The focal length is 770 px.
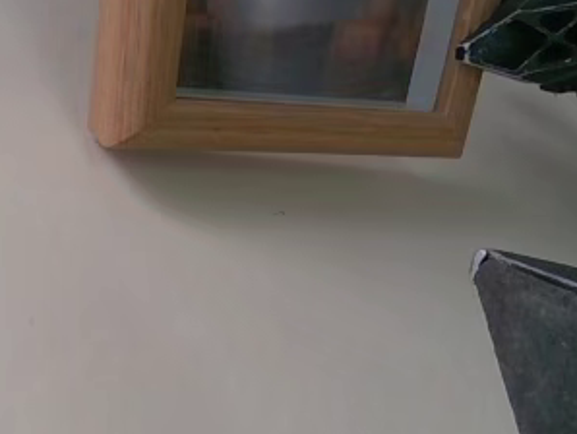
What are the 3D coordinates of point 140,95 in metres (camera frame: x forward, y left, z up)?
(0.211, 0.041, 0.034)

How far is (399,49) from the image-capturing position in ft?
0.803

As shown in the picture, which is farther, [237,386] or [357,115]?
[357,115]

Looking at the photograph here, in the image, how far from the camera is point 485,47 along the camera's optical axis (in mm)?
247

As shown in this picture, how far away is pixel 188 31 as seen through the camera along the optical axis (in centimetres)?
21.6

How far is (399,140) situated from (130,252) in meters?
0.097

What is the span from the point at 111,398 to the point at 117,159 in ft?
0.252

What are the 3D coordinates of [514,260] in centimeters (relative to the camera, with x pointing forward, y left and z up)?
(10.1, -2.8, -0.6)

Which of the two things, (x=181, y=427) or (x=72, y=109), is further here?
(x=72, y=109)

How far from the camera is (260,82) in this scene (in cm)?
23.2

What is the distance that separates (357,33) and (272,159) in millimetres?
48

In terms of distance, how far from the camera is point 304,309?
220 millimetres

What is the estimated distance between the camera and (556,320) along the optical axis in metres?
0.091

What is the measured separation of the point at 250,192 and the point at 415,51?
2.64 inches

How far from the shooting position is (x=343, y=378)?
0.209 m

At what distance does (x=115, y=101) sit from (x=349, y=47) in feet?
0.243

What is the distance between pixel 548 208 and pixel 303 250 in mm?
114

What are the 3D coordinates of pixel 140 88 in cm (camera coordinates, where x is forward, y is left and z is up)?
(21.1, 4.1, 3.6)

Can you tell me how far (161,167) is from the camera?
0.753 ft

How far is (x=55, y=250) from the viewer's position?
7.56 inches
